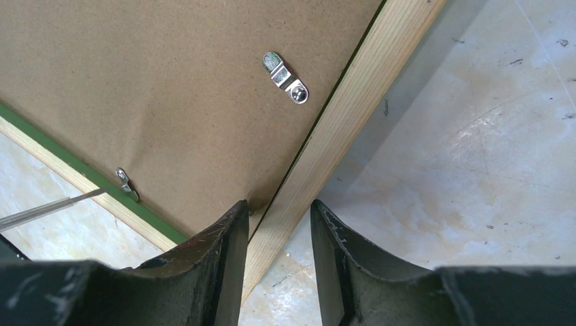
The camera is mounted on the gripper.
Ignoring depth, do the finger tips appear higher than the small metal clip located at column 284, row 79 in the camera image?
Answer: No.
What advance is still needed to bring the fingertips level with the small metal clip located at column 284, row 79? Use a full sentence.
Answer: Along the gripper's pointing direction, the small metal clip located at column 284, row 79 lies ahead of the fingertips by 24 millimeters.
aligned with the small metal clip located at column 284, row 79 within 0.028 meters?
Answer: No
